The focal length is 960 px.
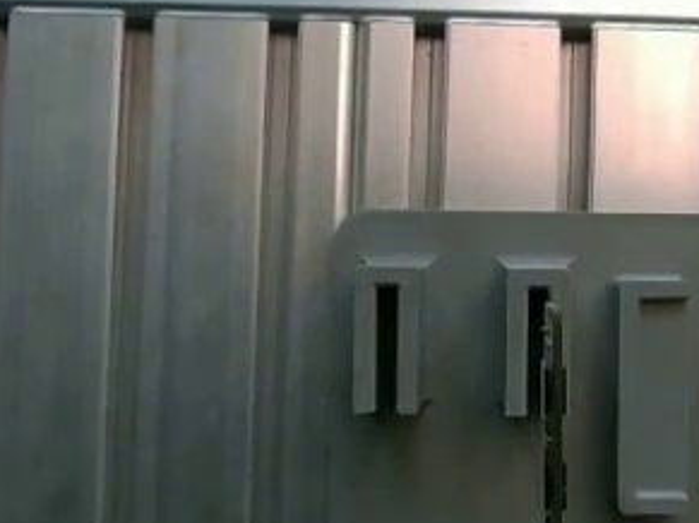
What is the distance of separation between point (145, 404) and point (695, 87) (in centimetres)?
17.0

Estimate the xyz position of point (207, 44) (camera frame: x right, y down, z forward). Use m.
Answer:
(-0.038, -0.059, 0.265)

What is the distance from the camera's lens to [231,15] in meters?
0.265

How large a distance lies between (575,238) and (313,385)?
0.079 m

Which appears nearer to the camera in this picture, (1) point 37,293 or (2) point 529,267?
(2) point 529,267

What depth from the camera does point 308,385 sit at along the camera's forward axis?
0.259m

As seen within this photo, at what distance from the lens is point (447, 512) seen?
249 millimetres

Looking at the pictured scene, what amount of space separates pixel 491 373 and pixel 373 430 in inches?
1.34

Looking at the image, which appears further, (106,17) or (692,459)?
(106,17)

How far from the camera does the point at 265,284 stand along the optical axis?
262 mm

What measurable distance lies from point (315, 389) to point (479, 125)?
0.083 m

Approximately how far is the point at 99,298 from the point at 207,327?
3.0cm

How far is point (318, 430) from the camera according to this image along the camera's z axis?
10.17 inches

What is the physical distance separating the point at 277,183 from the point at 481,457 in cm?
9.1

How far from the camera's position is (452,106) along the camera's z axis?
0.254 m

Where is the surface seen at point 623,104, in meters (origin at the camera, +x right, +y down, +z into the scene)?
(0.073, -0.042, 0.248)

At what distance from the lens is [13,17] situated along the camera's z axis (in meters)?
0.272

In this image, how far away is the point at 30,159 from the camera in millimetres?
270

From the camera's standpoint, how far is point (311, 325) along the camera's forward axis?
259 millimetres

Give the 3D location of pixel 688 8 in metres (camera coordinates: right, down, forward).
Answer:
(0.091, -0.069, 0.245)

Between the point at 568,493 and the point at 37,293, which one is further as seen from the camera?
the point at 37,293
